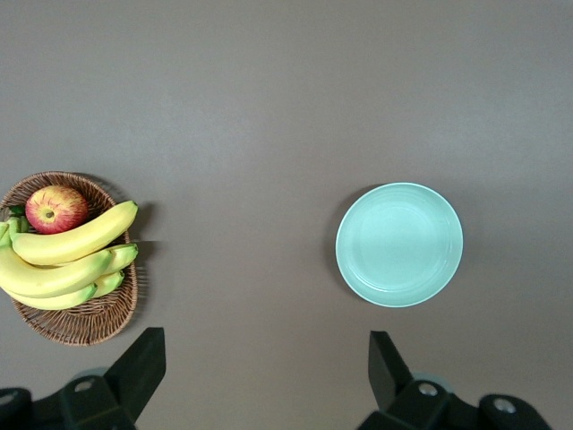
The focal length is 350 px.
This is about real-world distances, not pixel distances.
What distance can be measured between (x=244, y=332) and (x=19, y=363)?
1.281 feet

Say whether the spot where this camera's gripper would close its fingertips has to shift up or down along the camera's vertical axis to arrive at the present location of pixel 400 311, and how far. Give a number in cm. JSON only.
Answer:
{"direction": "down", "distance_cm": 9.2}

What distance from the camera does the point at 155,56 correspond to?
515 mm

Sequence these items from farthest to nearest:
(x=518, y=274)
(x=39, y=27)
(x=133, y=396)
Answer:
(x=518, y=274) → (x=39, y=27) → (x=133, y=396)

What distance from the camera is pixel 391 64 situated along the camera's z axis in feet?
1.70

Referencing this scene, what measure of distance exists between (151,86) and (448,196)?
491 mm

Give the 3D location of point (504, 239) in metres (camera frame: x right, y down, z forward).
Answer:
(0.350, 0.034, 0.560)

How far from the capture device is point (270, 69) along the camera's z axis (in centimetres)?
51.9

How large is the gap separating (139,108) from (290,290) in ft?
1.21

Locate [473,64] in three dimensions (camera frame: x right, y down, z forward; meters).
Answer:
(0.278, -0.234, 0.519)

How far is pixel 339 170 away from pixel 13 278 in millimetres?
481

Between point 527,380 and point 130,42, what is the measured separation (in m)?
0.85

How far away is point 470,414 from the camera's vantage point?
10.0cm

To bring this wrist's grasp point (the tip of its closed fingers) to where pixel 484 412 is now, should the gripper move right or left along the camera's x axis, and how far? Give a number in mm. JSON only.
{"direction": "right", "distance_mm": 64}

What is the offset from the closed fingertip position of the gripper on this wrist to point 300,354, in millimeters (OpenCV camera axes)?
(29, 168, 424)

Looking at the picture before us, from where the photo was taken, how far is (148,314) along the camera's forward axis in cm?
57.7

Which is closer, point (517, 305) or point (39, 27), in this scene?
point (39, 27)

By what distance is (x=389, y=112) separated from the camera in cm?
53.0

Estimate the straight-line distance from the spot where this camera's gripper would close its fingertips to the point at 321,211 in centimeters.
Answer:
40.0

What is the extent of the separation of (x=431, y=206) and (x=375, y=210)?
0.09 meters

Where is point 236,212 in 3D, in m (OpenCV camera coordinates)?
(-0.083, -0.010, 0.552)

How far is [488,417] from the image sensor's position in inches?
3.63

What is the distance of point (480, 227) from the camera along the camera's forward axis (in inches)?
21.92

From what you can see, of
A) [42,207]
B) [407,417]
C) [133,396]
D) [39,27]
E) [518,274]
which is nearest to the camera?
[407,417]

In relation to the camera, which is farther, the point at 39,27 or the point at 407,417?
the point at 39,27

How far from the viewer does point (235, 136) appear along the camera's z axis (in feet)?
1.75

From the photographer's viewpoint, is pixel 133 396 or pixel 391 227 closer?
pixel 133 396
